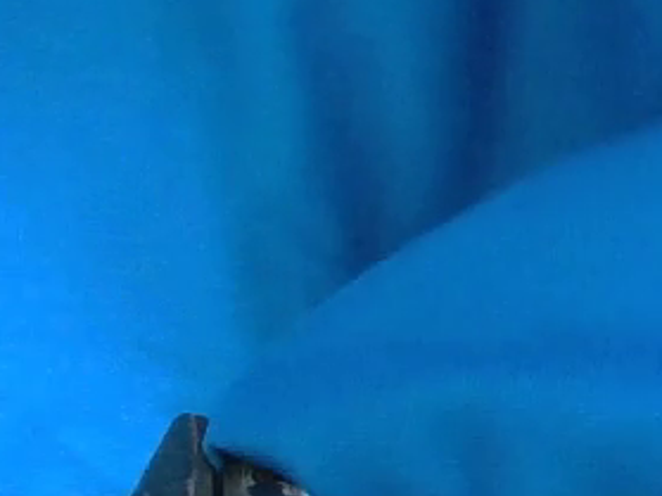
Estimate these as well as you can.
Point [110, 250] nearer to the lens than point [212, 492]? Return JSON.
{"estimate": false}

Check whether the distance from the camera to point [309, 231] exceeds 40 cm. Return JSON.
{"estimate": false}

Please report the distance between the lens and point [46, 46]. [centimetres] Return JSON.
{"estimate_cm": 17.9}

